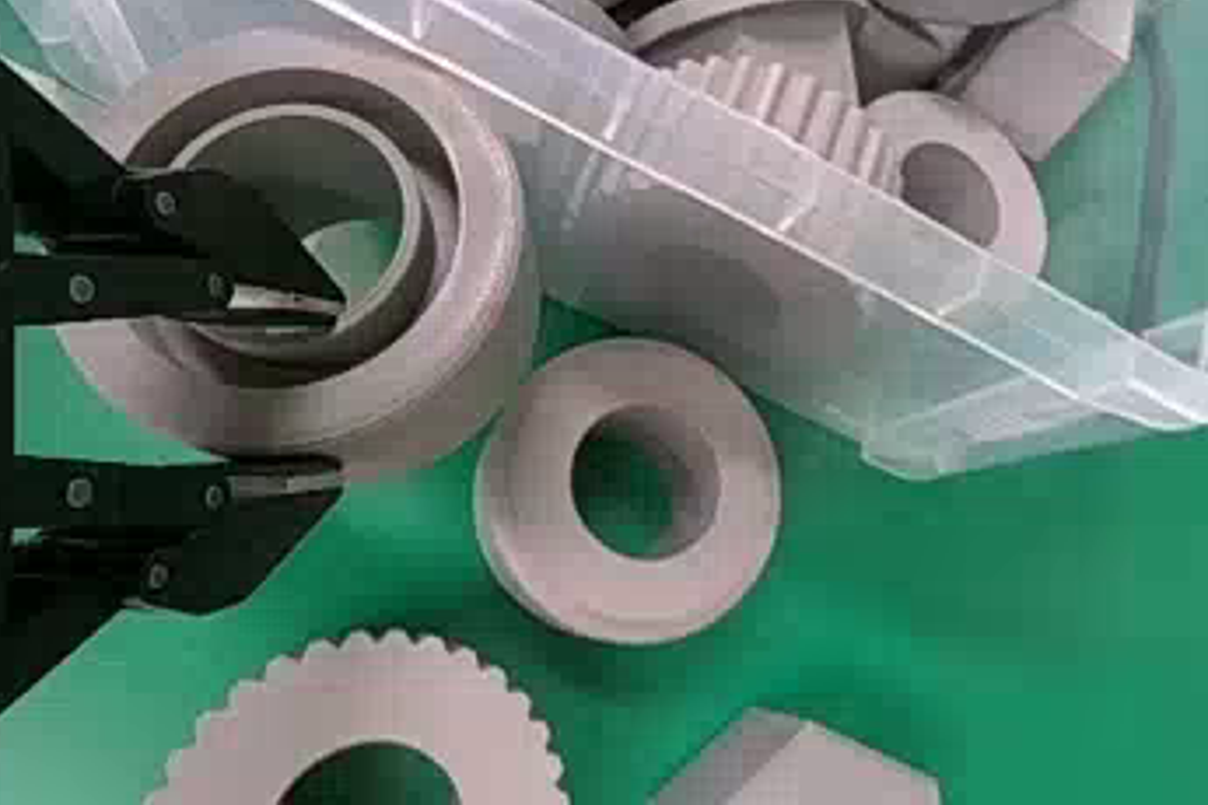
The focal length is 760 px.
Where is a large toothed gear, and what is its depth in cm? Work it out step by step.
Location: (775, 96)
Opposite edges: (713, 61), (894, 159)
Apparent span = sqrt((894 - 713)^2 + (159 - 61)^2) = 206 px
Actual span ≈ 6.4 cm
Distance = focal length * actual span / apparent span = 760 * 6.4 / 206 = 23.6 cm
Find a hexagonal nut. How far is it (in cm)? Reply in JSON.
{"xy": [782, 761], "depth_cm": 22.7}
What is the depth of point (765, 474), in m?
0.25
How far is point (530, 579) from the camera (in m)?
0.22
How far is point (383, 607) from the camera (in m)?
0.25
